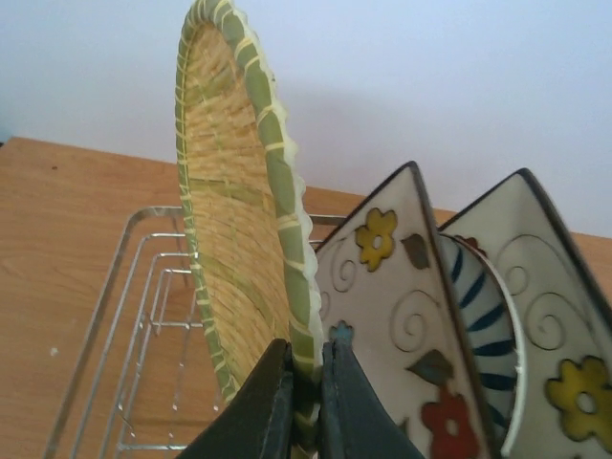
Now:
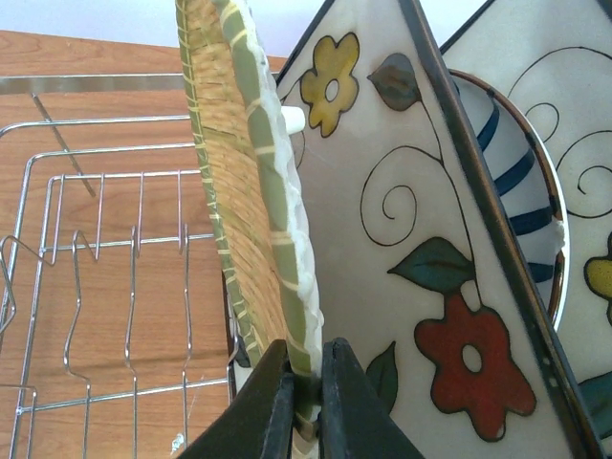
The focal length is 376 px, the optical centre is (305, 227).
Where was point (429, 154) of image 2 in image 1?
[433, 299]
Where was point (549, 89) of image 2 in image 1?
[522, 258]
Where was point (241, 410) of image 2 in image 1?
on the gripper
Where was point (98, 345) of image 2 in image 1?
[175, 405]
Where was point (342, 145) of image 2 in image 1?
[382, 280]
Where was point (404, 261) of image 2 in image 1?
[416, 363]
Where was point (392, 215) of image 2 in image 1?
[410, 332]
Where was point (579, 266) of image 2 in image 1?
[541, 383]
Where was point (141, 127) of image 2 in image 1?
hidden
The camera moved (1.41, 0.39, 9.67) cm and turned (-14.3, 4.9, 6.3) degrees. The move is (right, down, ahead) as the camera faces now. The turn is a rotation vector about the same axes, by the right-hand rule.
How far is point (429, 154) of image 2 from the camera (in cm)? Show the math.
In image 1: (433, 299)
Lens distortion: small
Corrected for the turn = (433, 299) rotated by (14.3, -4.9, -6.3) degrees = (398, 192)
Disparity in y = 192 - 154 = 38 px
Pixels from centre = 192 - 227 = -35 px
Depth = (focal length * move down - pixels from centre * move ahead) / disparity = (376 * 0.39 - (-35) * 9.67) / 38 = (146.64 - (-338.45)) / 38 = 485.09 / 38 = 12.8 cm
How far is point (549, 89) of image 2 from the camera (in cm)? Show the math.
In image 1: (522, 258)
Lens distortion: small
Corrected for the turn = (522, 258) rotated by (14.3, -4.9, -6.3) degrees = (481, 142)
Disparity in x = 481 - 549 = -68 px
Pixels from centre = 481 - 305 = 176 px
Depth = (focal length * move right - pixels from centre * move ahead) / disparity = (376 * 1.41 - 176 * 9.67) / (-68) = (530.16 - 1701.92) / (-68) = -1171.76 / (-68) = 17.2 cm
